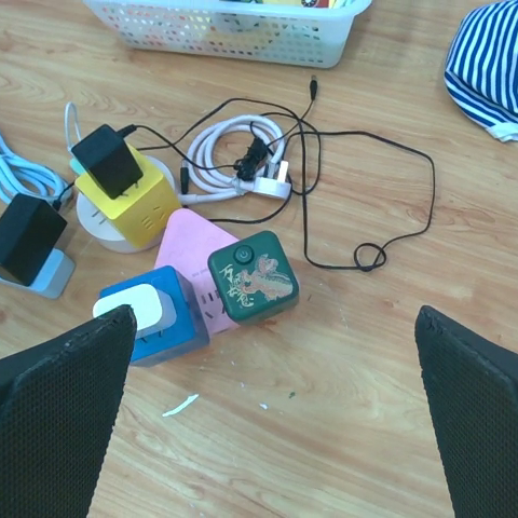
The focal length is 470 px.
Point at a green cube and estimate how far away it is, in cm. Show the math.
Position in the image: (250, 267)
Endpoints: (219, 294), (289, 264)
Span in the image = √((289 - 219)² + (294 - 264)²) = 76 px
Physical span ≈ 5.6 cm
Distance = focal length × physical span / span in the image = 470 × 5.6 / 76 = 34.6 cm
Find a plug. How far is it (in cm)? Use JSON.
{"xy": [272, 188], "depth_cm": 44.3}
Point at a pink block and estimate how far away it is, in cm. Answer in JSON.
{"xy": [193, 236], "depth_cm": 41.4}
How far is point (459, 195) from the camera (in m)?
0.46
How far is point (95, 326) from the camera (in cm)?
12.3
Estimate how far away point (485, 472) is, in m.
0.10
